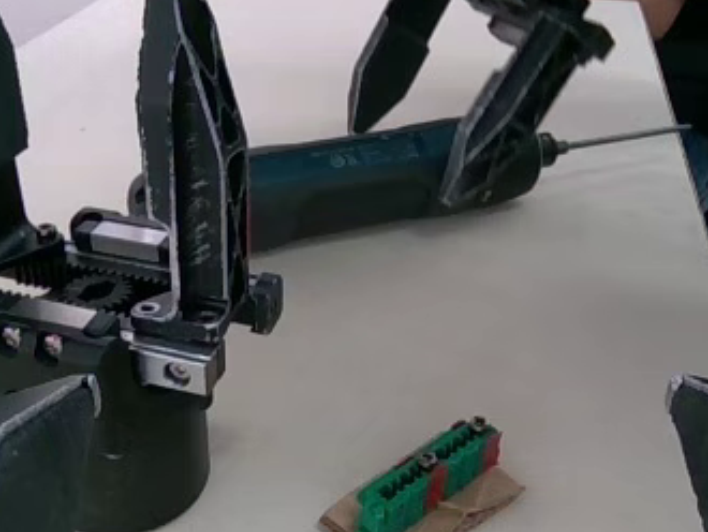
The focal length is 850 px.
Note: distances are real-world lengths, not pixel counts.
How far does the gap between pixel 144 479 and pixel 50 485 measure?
0.127 metres

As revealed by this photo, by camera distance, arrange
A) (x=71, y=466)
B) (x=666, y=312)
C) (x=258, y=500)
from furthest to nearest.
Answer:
(x=666, y=312) → (x=258, y=500) → (x=71, y=466)

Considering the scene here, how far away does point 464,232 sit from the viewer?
1.190ft

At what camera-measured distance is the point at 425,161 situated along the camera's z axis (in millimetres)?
353

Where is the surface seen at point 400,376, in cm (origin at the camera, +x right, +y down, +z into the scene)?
(1.5, 3.6, 28.1)

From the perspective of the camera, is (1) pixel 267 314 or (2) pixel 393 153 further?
(2) pixel 393 153

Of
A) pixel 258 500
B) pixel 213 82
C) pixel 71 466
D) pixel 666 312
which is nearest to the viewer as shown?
pixel 71 466

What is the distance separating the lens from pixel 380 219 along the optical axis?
0.358m

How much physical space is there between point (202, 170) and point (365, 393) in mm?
121

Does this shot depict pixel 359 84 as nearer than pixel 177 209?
No

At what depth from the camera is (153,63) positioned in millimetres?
163

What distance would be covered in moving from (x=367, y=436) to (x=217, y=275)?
0.304 feet

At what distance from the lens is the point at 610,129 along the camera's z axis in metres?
0.470

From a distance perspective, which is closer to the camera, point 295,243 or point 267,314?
point 267,314

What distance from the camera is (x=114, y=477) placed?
0.659 feet

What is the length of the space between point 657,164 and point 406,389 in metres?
0.227

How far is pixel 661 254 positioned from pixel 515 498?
16.0 centimetres

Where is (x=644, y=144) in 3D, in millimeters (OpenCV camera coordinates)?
(150, -62, 454)

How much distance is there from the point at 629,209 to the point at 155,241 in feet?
0.810

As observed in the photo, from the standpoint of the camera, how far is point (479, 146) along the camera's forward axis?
0.347 meters

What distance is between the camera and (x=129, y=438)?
0.195m

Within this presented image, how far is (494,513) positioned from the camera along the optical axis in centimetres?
23.0

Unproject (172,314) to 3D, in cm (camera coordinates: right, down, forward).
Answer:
(-3.9, 1.0, 18.4)
